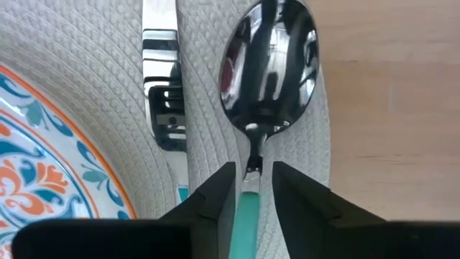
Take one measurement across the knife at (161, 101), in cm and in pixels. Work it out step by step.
True size ≈ 1.7 cm
Endpoints: (145, 103), (183, 100)
Size in pixels = √((183 - 145)² + (103 - 100)²) = 38 px
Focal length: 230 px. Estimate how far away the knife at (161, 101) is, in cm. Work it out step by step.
Distance = focal length · true size / size in pixels = 230 · 1.7 / 38 = 10.3 cm
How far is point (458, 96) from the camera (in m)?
0.10
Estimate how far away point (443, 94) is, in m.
0.10
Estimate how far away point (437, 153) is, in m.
0.11
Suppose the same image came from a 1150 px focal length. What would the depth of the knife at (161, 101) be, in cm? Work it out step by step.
Distance = focal length · true size / size in pixels = 1150 · 1.7 / 38 = 51.4 cm
